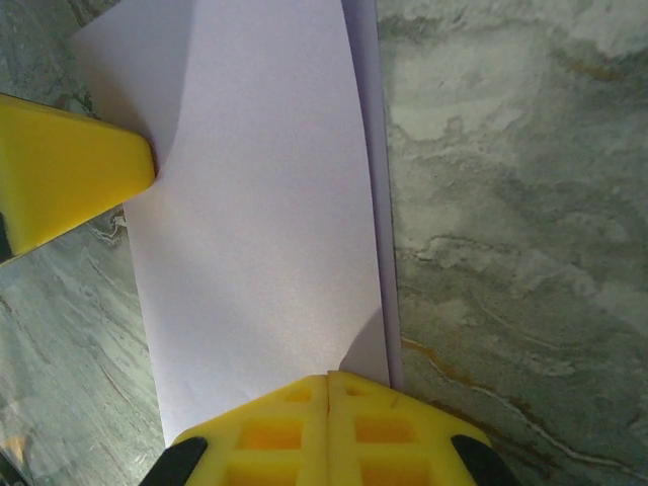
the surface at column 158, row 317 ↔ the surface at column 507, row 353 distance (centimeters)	11.3
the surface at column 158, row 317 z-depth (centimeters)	13.6
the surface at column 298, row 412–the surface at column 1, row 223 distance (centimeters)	7.8
